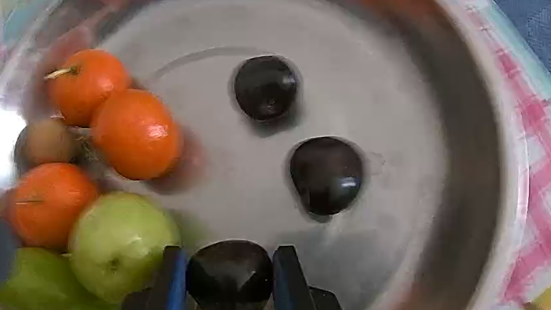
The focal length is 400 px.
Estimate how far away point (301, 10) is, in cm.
17.9
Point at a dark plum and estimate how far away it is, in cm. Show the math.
Location: (266, 86)
Opposite edges: (266, 56), (266, 122)
Apparent size = 122 - 56 = 66 px
True size: about 2.7 cm
Depth = focal length * true size / apparent size = 400 * 2.7 / 66 = 16.4 cm
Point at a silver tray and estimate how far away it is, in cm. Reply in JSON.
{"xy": [396, 73], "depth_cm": 15.8}
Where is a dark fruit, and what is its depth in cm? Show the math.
Location: (324, 165)
Opposite edges: (314, 138), (342, 209)
Apparent size = sqrt((342 - 314)^2 + (209 - 138)^2) = 76 px
True size: about 2.8 cm
Depth = focal length * true size / apparent size = 400 * 2.8 / 76 = 14.7 cm
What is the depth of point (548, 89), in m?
0.14
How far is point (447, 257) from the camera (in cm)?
12.7
